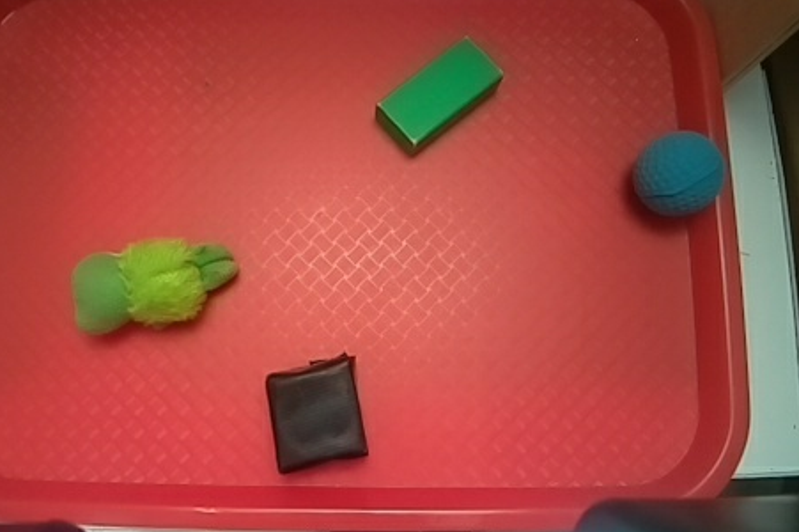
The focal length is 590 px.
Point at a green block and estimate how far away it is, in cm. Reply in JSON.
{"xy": [438, 96], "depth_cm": 30.0}
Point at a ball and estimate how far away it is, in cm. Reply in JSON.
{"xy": [681, 172], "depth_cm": 27.0}
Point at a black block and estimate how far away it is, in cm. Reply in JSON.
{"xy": [314, 410], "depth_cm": 27.8}
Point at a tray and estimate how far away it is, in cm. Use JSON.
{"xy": [525, 375], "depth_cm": 29.5}
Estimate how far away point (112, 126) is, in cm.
31.5
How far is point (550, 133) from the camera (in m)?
0.31
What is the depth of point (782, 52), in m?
0.30
